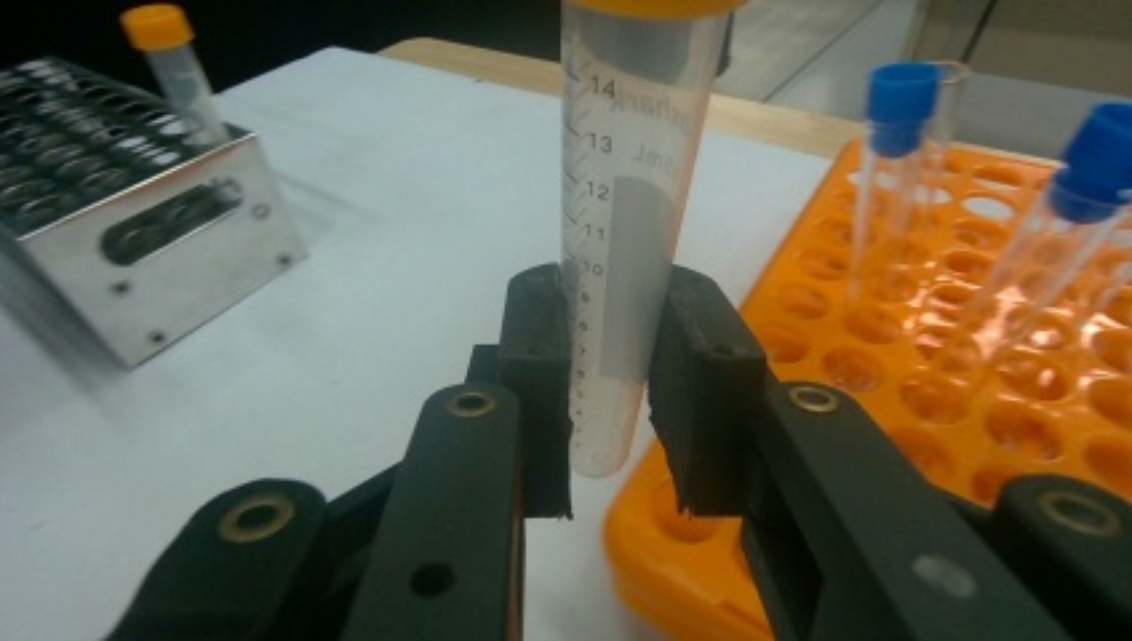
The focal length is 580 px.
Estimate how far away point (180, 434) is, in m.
0.240
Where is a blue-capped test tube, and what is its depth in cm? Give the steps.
Pixel: (893, 185)
Endpoints: (857, 182), (929, 190)
Size in the image = sqrt((929 - 857)**2 + (190 - 182)**2) = 72 px
Real size ~ 1.9 cm
Distance from the camera = focal length * real size / size in the image = 580 * 1.9 / 72 = 15.3 cm
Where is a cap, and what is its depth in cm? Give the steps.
Pixel: (172, 33)
Endpoints: (124, 28), (190, 28)
Size in the image = 190 - 124 = 66 px
Real size ~ 2.6 cm
Distance from the camera = focal length * real size / size in the image = 580 * 2.6 / 66 = 22.8 cm
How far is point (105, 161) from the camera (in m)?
0.261
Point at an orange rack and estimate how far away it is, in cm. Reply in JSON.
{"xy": [1042, 420], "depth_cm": 15.9}
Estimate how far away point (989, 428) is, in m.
0.160
